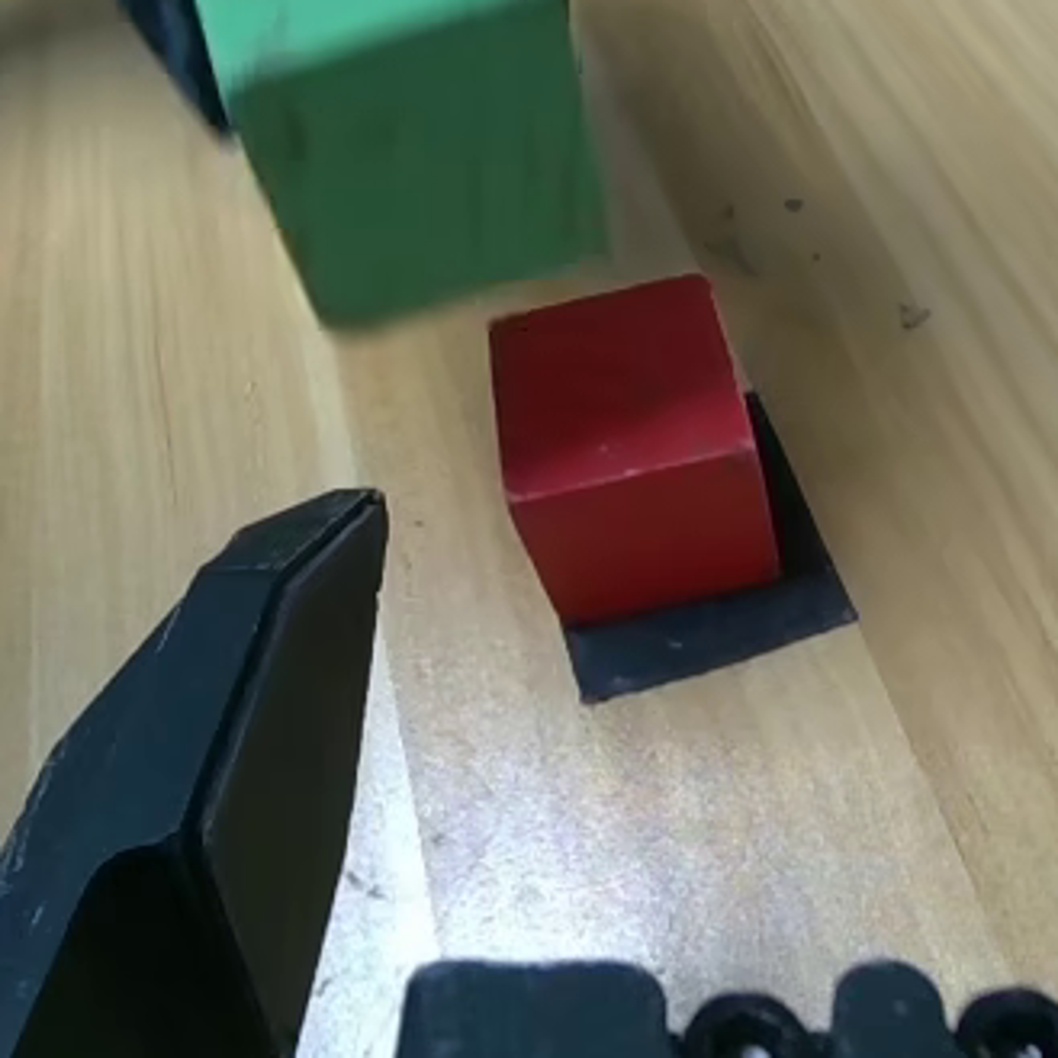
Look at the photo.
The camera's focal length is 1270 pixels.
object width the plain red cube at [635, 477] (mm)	39
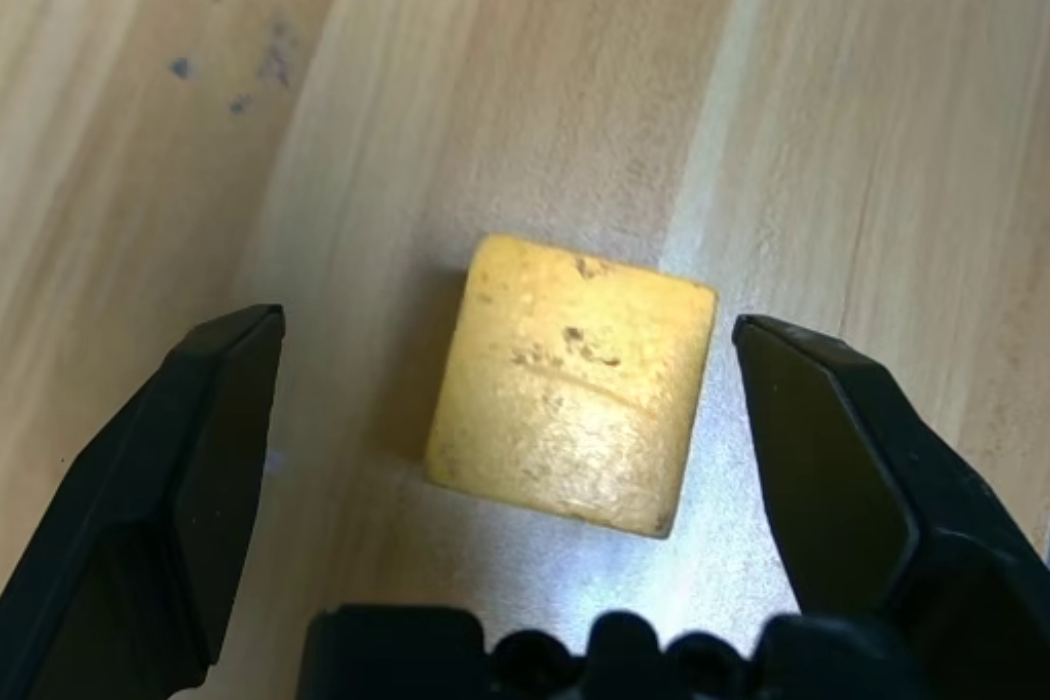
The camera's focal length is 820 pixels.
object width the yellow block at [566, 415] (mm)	38
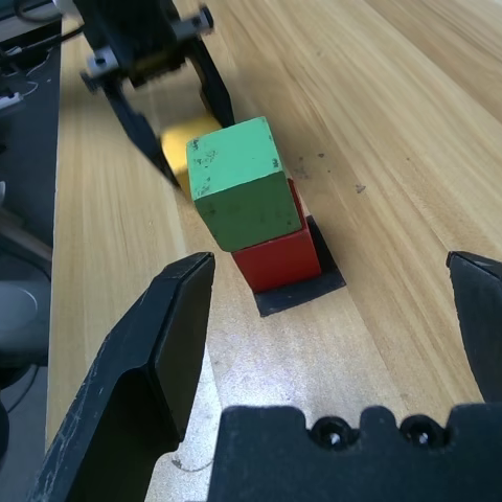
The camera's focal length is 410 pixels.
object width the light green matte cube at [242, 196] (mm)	40
